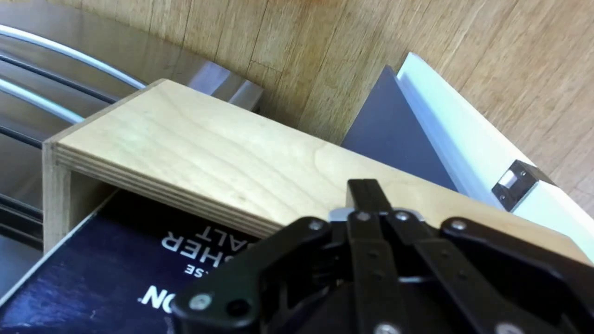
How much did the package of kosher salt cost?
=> The photo doesn't show what it cost, so I can't tell.
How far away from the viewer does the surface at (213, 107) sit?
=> ~8.7 inches
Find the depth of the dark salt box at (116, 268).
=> ~5.8 inches
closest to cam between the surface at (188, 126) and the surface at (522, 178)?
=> the surface at (188, 126)
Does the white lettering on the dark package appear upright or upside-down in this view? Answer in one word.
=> Upside-down
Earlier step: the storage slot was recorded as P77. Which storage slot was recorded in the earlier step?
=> The recorded storage slot was P77.
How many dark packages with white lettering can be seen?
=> Just one
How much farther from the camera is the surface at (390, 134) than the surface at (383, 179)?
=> ~26.7 inches
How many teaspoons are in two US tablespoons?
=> Six teaspoons
